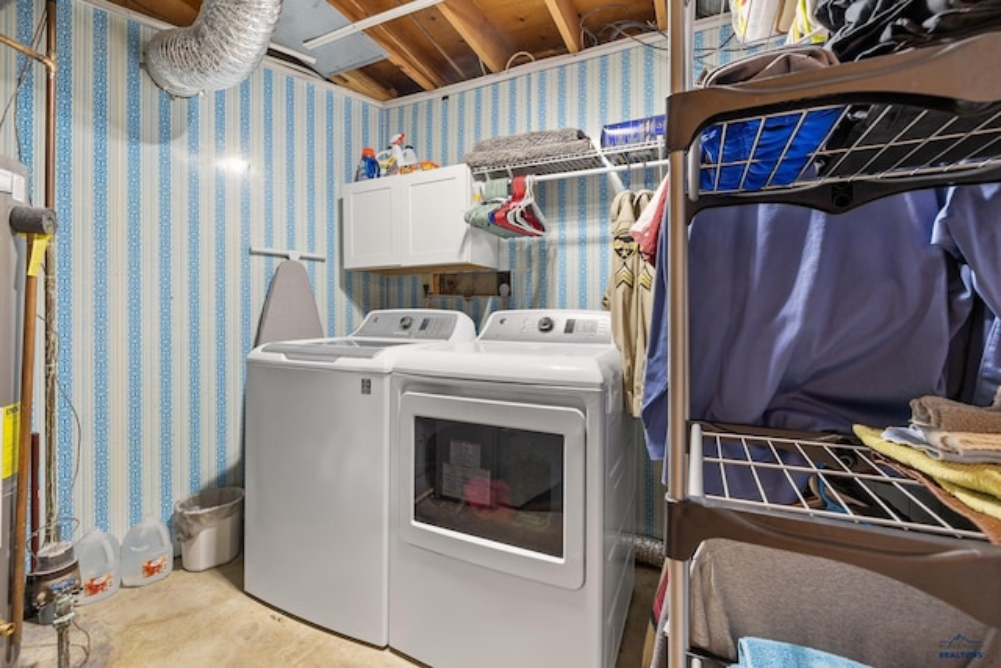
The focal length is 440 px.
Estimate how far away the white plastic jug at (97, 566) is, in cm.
177.1
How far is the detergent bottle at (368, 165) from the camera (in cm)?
258.6
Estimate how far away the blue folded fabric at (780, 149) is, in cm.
66.6
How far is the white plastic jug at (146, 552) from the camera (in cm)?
189.5
